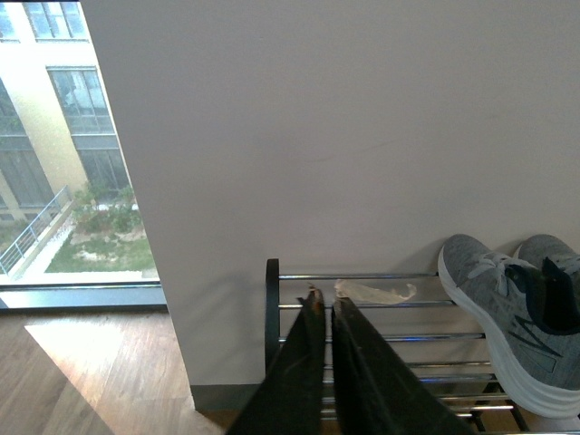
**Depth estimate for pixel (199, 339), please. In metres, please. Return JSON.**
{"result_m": 0.689}

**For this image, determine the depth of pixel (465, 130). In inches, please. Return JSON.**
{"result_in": 18.0}

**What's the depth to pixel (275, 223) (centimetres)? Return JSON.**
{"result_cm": 54.2}

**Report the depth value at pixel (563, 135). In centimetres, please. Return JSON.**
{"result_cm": 45.9}

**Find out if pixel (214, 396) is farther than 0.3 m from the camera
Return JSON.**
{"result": true}

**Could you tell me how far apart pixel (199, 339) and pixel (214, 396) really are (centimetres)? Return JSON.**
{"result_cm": 19.1}

